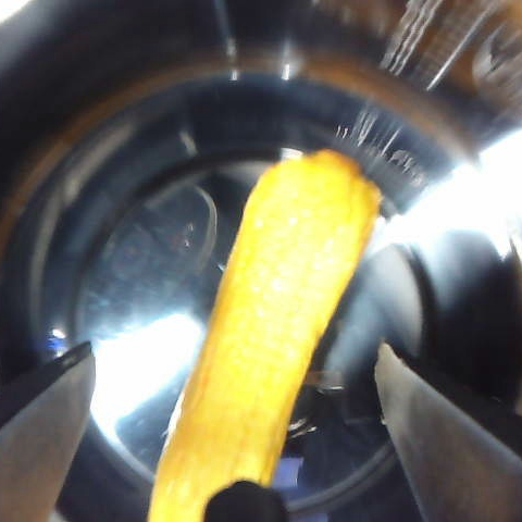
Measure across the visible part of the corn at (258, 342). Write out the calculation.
True size ≈ 3.0 cm
Edges: (209, 325), (310, 360)
Size in pixels = √((310 − 209)² + (360 − 325)²) = 107 px
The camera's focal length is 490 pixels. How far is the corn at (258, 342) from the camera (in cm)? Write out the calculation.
Distance from the camera = focal length × true size ÷ size in pixels = 490 × 3.0 ÷ 107 = 13.7 cm
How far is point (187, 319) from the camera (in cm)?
19.1
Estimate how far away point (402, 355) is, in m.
0.12
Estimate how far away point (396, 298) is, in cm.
18.5
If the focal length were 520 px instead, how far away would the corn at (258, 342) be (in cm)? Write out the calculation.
Distance from the camera = focal length × true size ÷ size in pixels = 520 × 3.0 ÷ 107 = 14.6 cm
